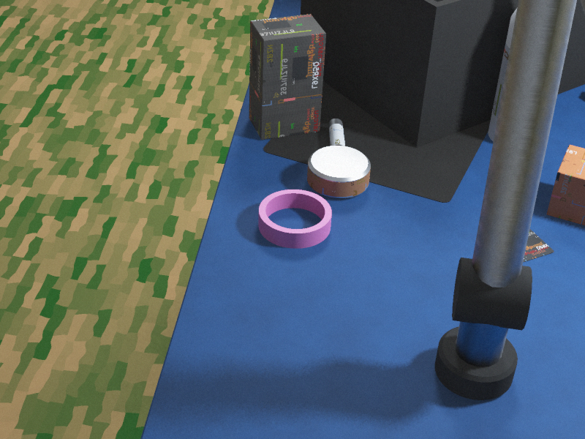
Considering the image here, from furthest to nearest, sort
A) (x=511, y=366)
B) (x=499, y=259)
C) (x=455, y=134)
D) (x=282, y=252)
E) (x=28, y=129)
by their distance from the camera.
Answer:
(x=28, y=129) → (x=455, y=134) → (x=282, y=252) → (x=511, y=366) → (x=499, y=259)

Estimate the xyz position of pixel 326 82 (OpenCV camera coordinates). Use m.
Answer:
(0.055, -0.220, 1.493)

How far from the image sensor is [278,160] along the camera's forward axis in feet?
4.316

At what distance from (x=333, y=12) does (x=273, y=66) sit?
18.7 cm

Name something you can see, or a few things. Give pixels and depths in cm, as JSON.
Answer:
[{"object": "can", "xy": [338, 172], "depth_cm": 123.5}, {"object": "box", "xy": [286, 75], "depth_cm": 130.1}]

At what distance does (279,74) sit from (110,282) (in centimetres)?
91.6

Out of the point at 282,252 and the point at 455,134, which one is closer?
the point at 282,252

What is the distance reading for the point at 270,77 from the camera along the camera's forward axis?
1294 millimetres

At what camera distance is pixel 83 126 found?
256.1 centimetres

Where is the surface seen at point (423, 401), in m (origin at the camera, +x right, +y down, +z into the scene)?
(0.137, 0.190, 0.970)

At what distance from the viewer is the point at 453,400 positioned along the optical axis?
3.191 ft

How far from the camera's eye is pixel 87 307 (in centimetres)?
199.0

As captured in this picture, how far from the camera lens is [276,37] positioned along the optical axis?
1264 mm

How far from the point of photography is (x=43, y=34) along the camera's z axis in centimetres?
298.8

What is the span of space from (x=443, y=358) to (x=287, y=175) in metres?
0.410

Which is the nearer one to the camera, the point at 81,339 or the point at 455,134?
the point at 455,134

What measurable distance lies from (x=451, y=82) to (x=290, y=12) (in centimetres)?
47.9

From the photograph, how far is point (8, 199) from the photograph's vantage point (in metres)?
2.283
